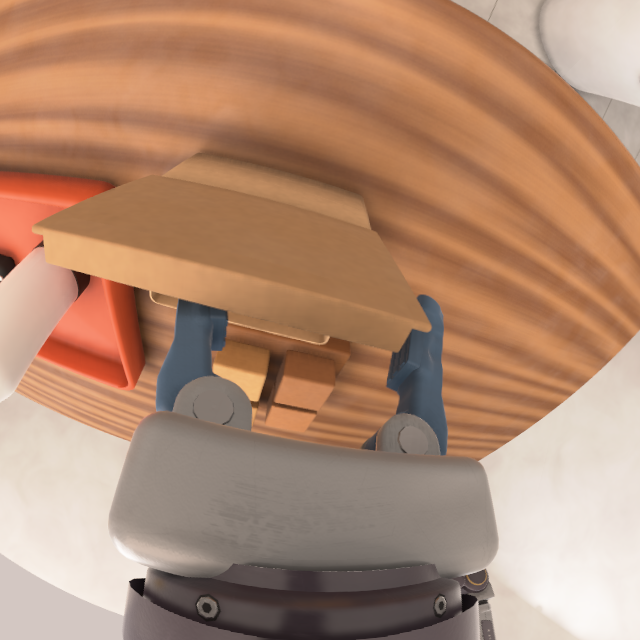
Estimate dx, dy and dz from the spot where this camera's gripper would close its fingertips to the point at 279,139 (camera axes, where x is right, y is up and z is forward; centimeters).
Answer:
(-2.7, 10.8, 5.9)

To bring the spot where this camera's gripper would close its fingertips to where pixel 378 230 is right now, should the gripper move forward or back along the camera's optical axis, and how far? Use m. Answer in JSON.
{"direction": "forward", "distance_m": 0.106}

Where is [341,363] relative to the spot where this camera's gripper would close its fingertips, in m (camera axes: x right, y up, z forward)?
(0.022, -0.058, 0.184)

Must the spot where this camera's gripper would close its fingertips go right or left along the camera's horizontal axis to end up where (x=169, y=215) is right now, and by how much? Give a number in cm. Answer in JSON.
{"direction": "left", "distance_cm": 5.0}

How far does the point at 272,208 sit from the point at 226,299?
0.232 ft

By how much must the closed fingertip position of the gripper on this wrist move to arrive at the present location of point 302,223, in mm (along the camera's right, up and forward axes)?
(-7, 26, 2)

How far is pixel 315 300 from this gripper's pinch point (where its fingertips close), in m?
0.046

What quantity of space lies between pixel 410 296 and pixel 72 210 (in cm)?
11.7

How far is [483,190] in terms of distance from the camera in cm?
19.7

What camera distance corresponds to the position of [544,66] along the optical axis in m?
0.121

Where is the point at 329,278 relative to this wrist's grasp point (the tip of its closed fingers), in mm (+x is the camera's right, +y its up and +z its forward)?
(3, -2, -36)

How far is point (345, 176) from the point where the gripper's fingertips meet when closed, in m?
0.118

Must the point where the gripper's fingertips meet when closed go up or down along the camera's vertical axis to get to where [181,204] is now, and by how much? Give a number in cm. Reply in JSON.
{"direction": "up", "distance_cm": 3.0}

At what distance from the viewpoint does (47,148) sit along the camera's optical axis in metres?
0.163

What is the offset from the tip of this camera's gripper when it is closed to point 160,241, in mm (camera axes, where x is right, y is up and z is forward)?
(-43, 7, -48)

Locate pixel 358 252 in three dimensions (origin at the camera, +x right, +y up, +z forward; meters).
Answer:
(0.015, 0.026, 0.115)

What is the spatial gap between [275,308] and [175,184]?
0.315ft

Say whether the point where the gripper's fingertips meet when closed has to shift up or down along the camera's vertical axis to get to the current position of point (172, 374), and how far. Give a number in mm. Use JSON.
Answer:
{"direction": "down", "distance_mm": 27}

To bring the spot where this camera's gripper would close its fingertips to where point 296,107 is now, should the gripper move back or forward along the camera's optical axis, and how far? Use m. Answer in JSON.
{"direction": "forward", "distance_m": 0.044}

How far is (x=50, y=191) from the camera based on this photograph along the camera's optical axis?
15.9cm
